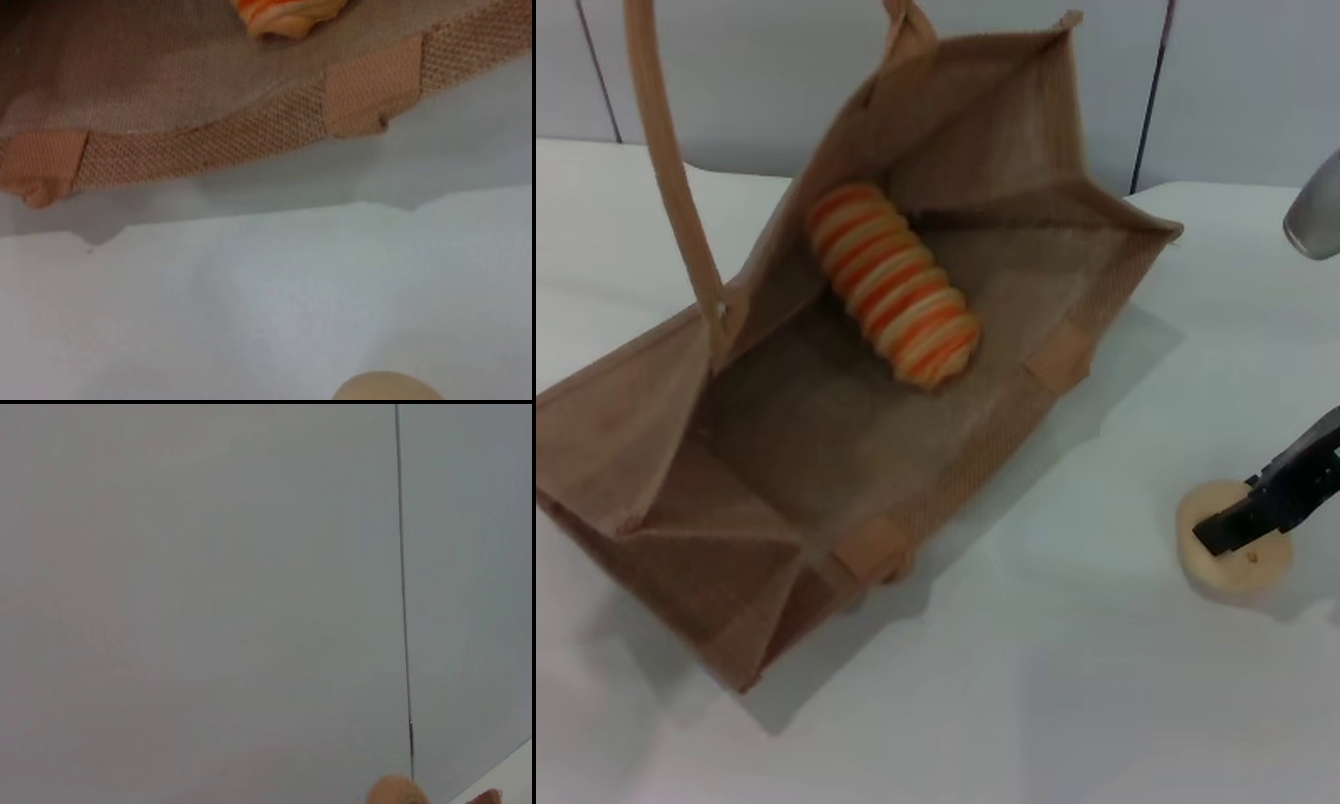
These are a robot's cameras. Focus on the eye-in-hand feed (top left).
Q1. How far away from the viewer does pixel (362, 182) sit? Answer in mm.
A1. 230 millimeters

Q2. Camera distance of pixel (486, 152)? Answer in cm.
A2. 22.1 centimeters

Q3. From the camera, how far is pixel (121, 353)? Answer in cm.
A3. 23.0 centimeters

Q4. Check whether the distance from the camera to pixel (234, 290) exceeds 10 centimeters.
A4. Yes

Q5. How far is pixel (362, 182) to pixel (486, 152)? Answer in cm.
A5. 5.3 centimeters

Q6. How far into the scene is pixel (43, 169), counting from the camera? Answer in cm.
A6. 25.0 centimeters

